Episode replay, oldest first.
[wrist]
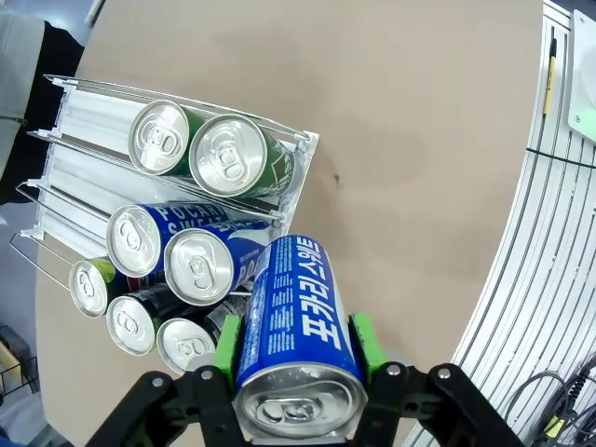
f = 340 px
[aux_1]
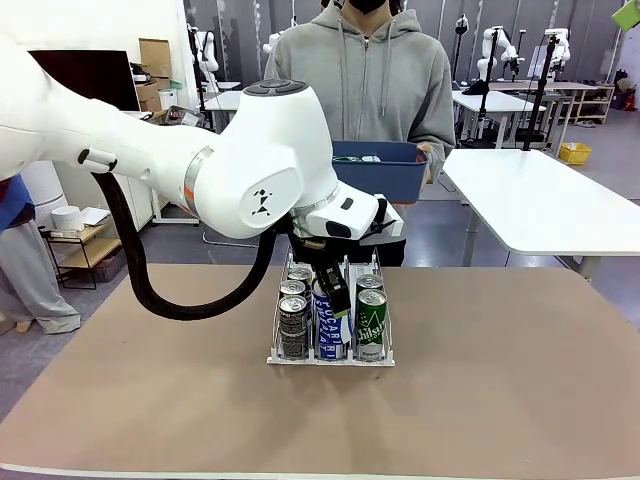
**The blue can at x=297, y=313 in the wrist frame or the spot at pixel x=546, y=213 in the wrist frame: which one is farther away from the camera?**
spot at pixel x=546, y=213 in the wrist frame

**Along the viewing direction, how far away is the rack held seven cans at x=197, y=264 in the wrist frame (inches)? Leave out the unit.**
8.3

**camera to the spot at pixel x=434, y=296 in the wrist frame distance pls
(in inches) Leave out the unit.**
12.9

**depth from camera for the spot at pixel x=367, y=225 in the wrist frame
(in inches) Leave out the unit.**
13.1

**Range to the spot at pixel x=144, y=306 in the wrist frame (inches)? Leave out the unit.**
9.6

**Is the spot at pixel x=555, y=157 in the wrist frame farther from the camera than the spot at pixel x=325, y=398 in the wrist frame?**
Yes.

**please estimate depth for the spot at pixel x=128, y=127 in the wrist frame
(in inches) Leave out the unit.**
14.3

